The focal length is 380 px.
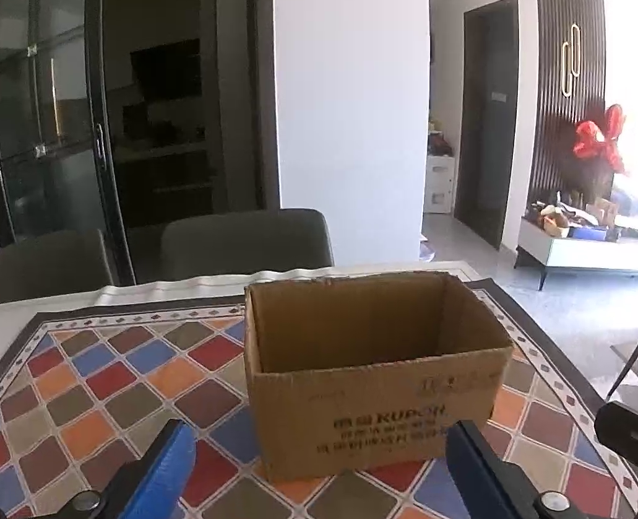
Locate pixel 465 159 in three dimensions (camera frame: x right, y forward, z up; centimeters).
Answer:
(138.1, 339.5, 99.9)

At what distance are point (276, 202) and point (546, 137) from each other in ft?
6.444

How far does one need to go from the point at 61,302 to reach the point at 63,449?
45.7 centimetres

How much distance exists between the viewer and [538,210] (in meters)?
2.247

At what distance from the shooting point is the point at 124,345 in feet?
1.817

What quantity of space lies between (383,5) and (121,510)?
1.590m

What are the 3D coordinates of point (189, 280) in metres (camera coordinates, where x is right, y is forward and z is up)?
(-0.270, 0.761, -0.038)

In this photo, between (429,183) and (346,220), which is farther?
(429,183)

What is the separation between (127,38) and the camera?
2406 mm

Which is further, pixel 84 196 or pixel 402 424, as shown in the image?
pixel 84 196

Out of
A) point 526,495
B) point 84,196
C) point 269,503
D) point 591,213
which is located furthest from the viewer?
point 591,213

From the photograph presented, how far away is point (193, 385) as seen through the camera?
18.33 inches

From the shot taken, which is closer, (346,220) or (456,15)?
(346,220)

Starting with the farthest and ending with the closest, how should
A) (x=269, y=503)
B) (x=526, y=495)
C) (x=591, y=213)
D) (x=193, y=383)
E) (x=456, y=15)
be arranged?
(x=456, y=15), (x=591, y=213), (x=193, y=383), (x=269, y=503), (x=526, y=495)

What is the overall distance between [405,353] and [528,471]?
212mm

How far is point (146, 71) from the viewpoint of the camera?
9.631 feet

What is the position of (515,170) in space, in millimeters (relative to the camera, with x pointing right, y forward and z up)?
(1435, 2515, 713)

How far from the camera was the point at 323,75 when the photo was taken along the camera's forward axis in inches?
51.94

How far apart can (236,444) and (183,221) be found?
0.544 m

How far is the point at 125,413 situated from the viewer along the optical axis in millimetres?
413

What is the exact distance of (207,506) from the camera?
299 millimetres

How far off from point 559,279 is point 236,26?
8.355ft

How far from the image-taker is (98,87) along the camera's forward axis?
1294 mm
